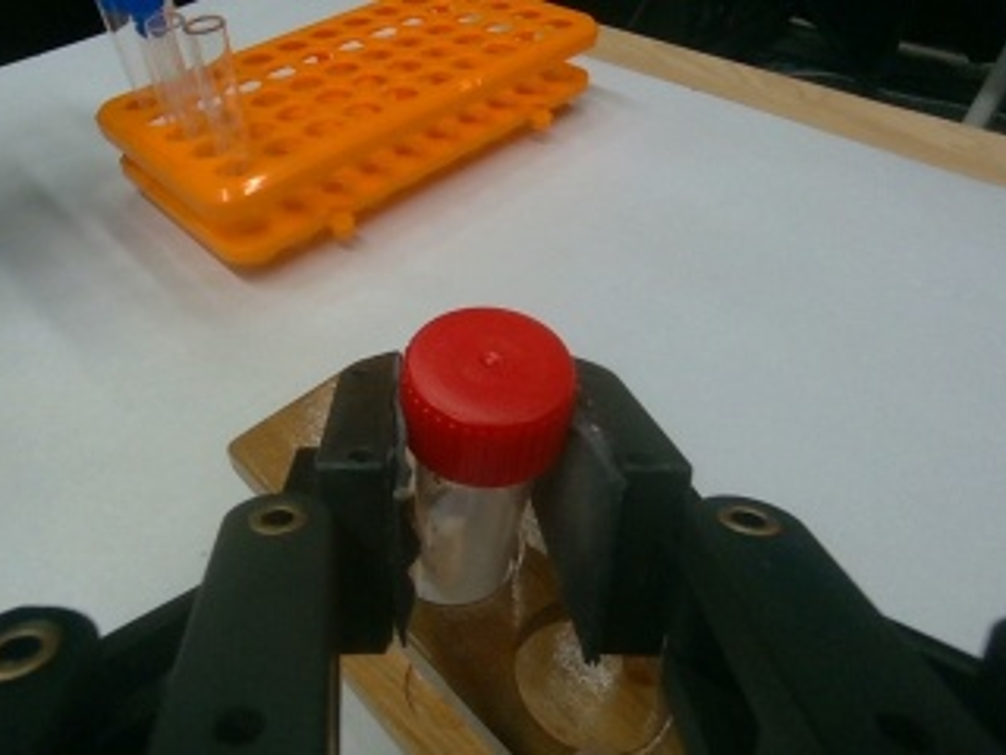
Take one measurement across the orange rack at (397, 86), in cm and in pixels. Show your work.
True size: about 24.5 cm
Opposite edges: (149, 196), (596, 35)
Size in pixels = sqrt((596 - 149)^2 + (196 - 35)^2) = 475 px
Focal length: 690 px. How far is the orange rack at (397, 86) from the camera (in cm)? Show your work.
Distance = focal length * true size / size in pixels = 690 * 24.5 / 475 = 35.6 cm
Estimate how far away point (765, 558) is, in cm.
6.3
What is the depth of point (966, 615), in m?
0.185
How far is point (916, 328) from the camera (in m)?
0.260
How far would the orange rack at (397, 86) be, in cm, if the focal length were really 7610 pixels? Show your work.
Distance = focal length * true size / size in pixels = 7610 * 24.5 / 475 = 392.5 cm
